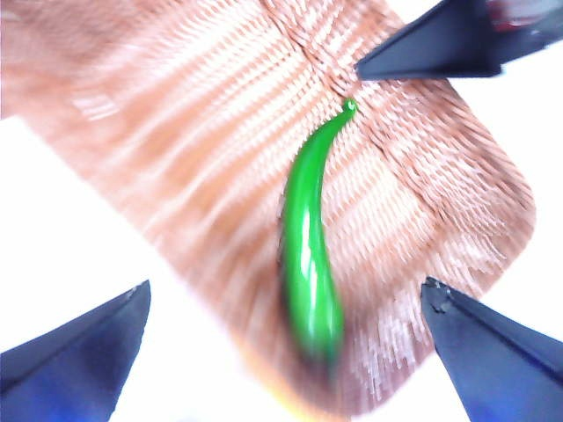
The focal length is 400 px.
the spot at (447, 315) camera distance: 0.10 meters.
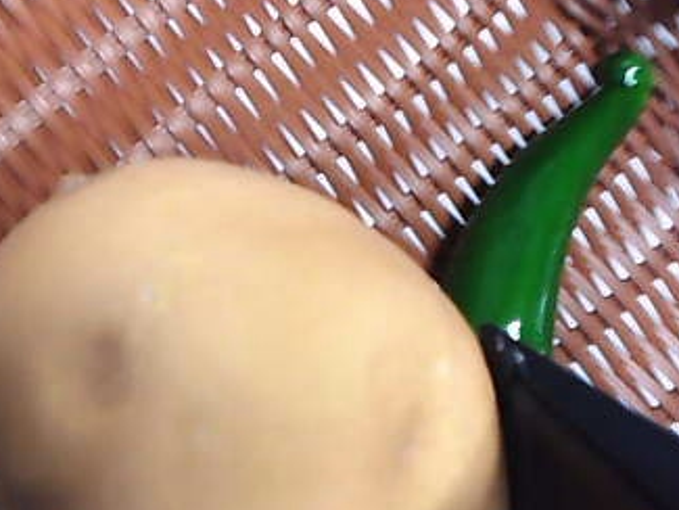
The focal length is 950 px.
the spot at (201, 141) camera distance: 0.20 meters.
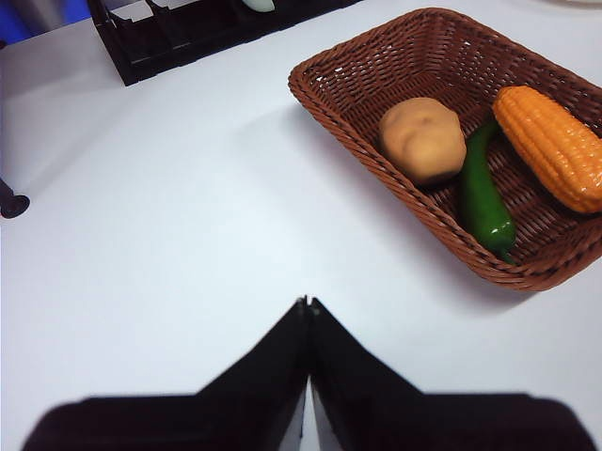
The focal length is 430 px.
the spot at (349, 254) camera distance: 0.35 meters.
